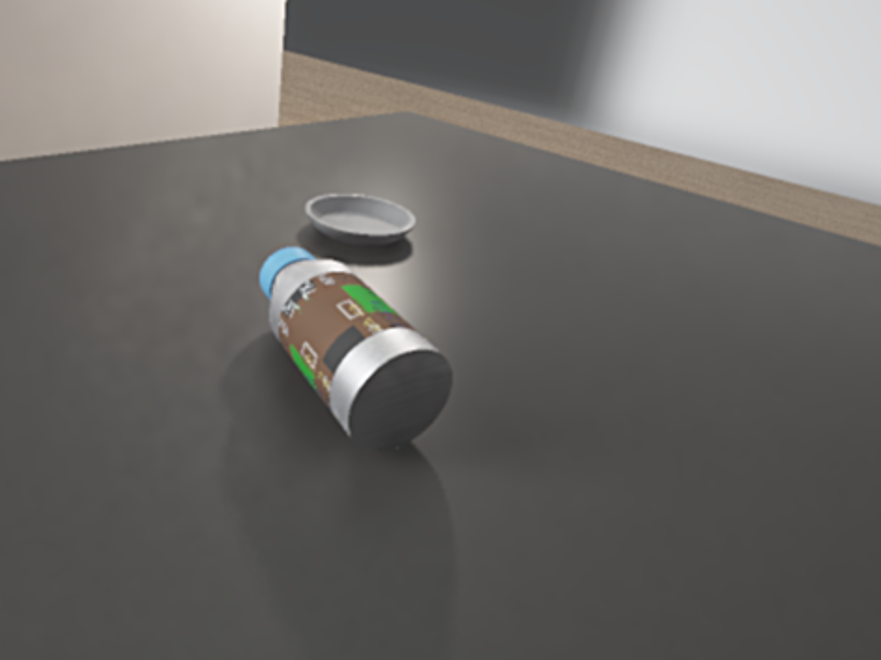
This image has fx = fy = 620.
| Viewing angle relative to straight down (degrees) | 61 degrees |
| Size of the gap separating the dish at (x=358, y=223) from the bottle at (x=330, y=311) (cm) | 8.7 cm |
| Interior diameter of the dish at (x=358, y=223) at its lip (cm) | 7.2 cm |
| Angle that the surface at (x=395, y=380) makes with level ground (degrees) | 90 degrees |
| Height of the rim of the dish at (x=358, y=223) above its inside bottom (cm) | 1.0 cm |
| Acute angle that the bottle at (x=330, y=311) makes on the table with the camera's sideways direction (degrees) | 55 degrees |
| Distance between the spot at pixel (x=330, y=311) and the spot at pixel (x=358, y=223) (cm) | 20.9 cm |
